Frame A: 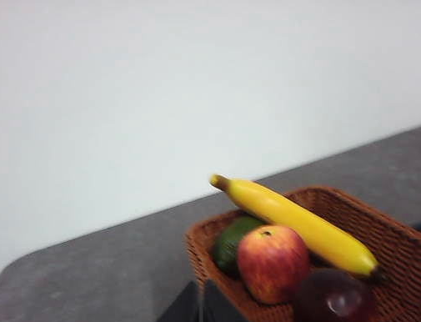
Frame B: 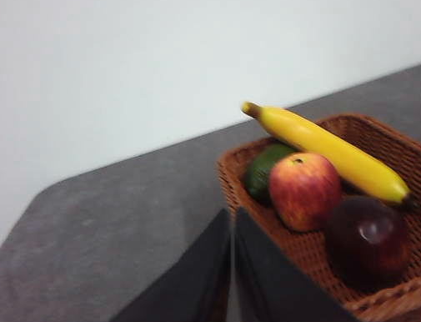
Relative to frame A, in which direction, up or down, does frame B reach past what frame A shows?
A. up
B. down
B
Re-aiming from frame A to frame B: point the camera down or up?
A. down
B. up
A
